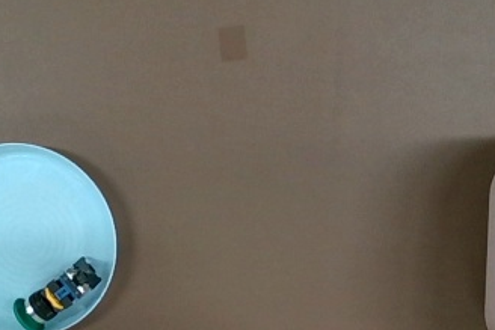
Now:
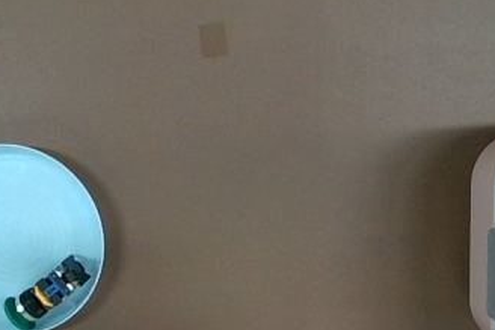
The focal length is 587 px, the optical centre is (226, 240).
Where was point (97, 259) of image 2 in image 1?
[109, 263]
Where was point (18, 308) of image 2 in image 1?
[28, 309]
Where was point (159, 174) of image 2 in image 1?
[174, 177]
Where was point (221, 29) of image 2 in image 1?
[240, 33]
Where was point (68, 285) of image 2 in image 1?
[79, 288]
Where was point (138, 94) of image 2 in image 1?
[154, 96]
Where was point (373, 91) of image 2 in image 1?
[393, 99]
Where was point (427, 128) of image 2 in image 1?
[446, 138]
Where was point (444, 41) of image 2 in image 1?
[466, 51]
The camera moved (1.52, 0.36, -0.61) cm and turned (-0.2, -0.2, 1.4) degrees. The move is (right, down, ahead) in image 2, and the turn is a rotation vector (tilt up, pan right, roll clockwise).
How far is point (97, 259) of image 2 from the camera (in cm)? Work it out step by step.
Same point in image 1: (109, 263)
Lens distortion: small
With the camera's turn undone = (109, 263) rotated by (0.2, 0.2, -1.4) degrees = (112, 264)
Shift in x = 112 - 97 = 15 px
Pixels from centre = 112 - 226 = -114 px
Depth = (focal length · move right - pixels from centre · move ahead) / shift = (587 · 1.52 - (-114) · (-0.61)) / 15 = (892.24 - 69.54) / 15 = 822.7 / 15 = 54.8 cm
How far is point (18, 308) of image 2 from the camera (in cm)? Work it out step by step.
Same point in image 1: (28, 309)
Lens distortion: small
With the camera's turn undone = (28, 309) rotated by (0.2, 0.2, -1.4) degrees = (32, 312)
Shift in x = 32 - 18 = 14 px
Pixels from centre = 32 - 226 = -194 px
Depth = (focal length · move right - pixels from centre · move ahead) / shift = (587 · 1.52 - (-194) · (-0.61)) / 14 = (892.24 - 118.34) / 14 = 773.9 / 14 = 55.3 cm
